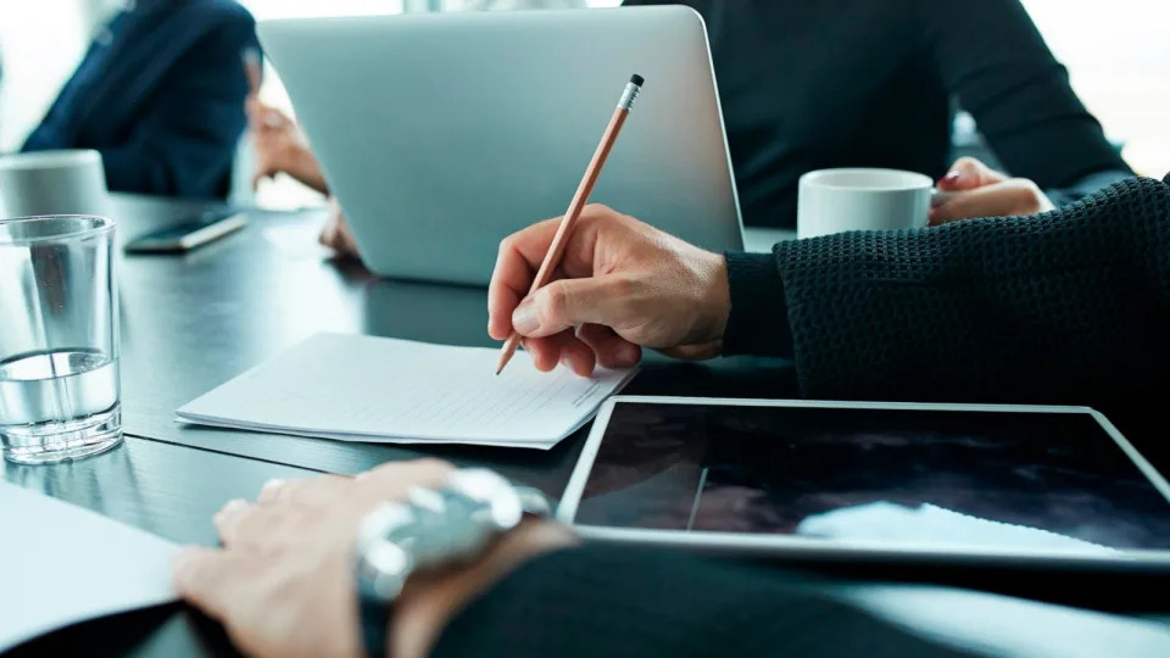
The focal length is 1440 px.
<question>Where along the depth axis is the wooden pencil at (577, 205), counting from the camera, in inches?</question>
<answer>approx. 32.3 in</answer>
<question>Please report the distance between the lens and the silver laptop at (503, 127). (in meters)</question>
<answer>approx. 0.914 m</answer>
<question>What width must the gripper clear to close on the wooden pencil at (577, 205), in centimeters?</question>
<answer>approx. 0.7 cm</answer>
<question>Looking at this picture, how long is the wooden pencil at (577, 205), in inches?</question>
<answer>approx. 7.4 in</answer>
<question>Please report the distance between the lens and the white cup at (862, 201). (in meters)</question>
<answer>approx. 0.910 m</answer>
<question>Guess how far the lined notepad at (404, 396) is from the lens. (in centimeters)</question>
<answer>approx. 80.5 cm</answer>
